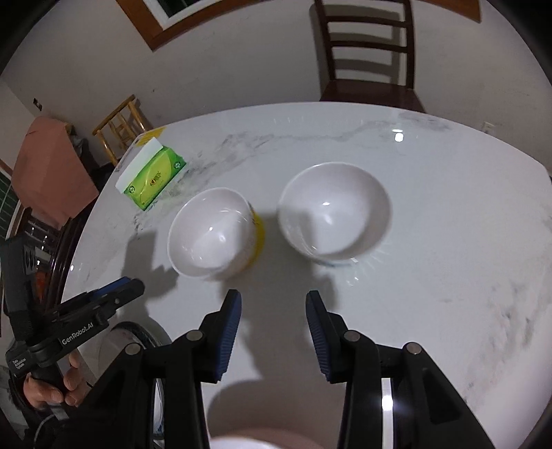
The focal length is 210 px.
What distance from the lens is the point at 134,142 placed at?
23.76 inches

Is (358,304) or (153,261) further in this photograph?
(153,261)

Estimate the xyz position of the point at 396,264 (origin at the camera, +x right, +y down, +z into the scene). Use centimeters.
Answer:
(14.3, 2.9, 21.4)

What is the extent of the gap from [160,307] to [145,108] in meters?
1.458

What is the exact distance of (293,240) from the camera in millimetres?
203

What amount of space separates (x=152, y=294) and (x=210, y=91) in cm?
110.4

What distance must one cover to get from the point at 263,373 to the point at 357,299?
0.136 meters

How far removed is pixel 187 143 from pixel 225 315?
1.585 feet

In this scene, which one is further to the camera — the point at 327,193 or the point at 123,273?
the point at 123,273

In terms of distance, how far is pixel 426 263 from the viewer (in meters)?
0.201

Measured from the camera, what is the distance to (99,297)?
137 mm

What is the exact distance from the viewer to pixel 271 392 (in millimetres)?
195

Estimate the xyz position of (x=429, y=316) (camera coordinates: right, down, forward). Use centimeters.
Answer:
(17.5, 8.7, 17.7)

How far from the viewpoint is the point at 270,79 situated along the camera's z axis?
2.673ft

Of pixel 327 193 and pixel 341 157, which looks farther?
pixel 341 157

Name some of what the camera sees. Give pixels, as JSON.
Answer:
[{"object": "dark wooden chair", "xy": [367, 52]}]

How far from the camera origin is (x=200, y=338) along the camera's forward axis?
0.234ft

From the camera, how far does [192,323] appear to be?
25.8cm
